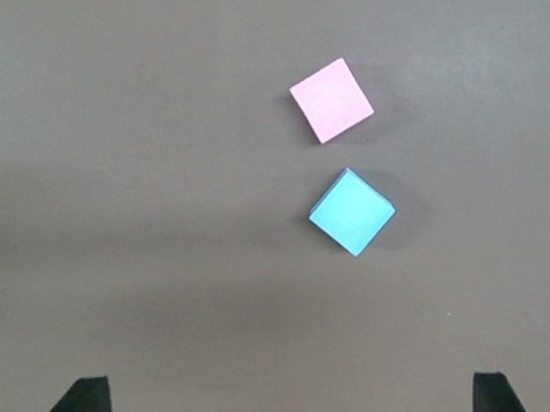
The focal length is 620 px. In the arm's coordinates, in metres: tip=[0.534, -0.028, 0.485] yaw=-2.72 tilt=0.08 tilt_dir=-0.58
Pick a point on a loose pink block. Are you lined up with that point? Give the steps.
Loose pink block: pixel (330, 102)
Spot straight below the gripper: (338, 203)
Gap right in the image ≈ -0.006 m
Gap up in the image ≈ 0.098 m
Image right, in the arm's axes = (cos(yaw), sin(yaw)) = (cos(-2.72), sin(-2.72)) = (-0.912, -0.409)
Image up, in the arm's axes = (-sin(yaw), cos(yaw)) = (0.409, -0.912)
Move = gap right × image right + gap up × image up = -0.006 × (-0.912, -0.409) + 0.098 × (0.409, -0.912) = (0.046, -0.087) m
New position = tip + move = (0.534, -0.028) + (0.046, -0.087) = (0.580, -0.115) m
Distance to move = √(0.046² + (-0.087)²) = 0.098 m
Lined up (within 0.02 m)? 0.098 ≥ 0.02, so no
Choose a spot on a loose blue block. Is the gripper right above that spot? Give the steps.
Loose blue block: pixel (349, 213)
Spot straight below the gripper: (338, 203)
Gap right in the image ≈ 0.010 m
Gap up in the image ≈ -0.009 m
Image right, in the arm's axes = (cos(yaw), sin(yaw)) = (cos(-2.72), sin(-2.72)) = (-0.912, -0.409)
Image up, in the arm's axes = (-sin(yaw), cos(yaw)) = (0.409, -0.912)
Move = gap right × image right + gap up × image up = 0.010 × (-0.912, -0.409) + (-0.009) × (0.409, -0.912) = (-0.013, 0.004) m
New position = tip + move = (0.534, -0.028) + (-0.013, 0.004) = (0.521, -0.024) m
Distance to move = √((-0.013)² + 0.004²) = 0.014 m
Lined up (within 0.02 m)? 0.014 < 0.02, so yes
